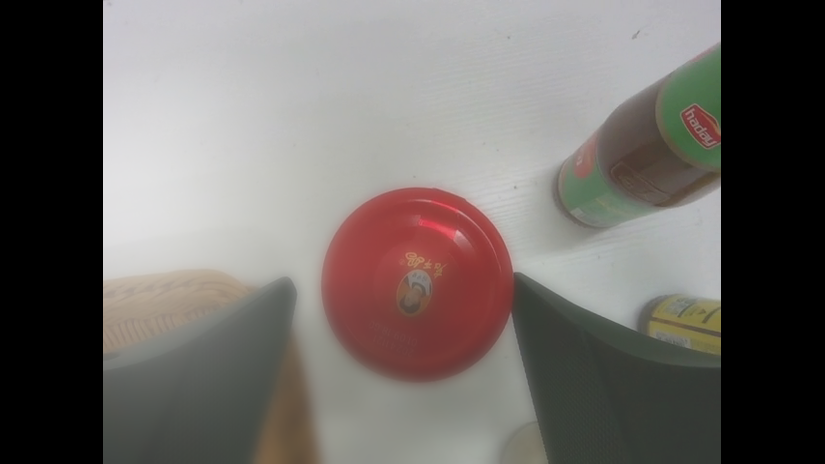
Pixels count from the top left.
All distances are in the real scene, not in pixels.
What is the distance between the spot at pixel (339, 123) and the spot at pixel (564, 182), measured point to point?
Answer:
Around 16.2 cm
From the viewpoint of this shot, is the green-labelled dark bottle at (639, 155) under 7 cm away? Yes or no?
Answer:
No
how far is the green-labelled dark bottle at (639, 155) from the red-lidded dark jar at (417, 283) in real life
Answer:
Around 10.0 cm
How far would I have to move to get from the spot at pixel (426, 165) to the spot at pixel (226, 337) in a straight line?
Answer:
Around 19.7 cm
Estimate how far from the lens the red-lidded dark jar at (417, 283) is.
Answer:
Around 12.8 cm
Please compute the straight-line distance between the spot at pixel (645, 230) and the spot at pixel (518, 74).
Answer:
Around 13.7 cm
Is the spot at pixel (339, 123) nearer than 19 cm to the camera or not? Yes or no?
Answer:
No
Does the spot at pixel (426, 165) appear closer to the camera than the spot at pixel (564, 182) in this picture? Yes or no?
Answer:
No
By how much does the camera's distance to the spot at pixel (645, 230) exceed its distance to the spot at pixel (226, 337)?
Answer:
Around 15.3 cm
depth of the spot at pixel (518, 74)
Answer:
Around 26.8 cm
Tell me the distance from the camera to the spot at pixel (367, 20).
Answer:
Around 28.5 cm
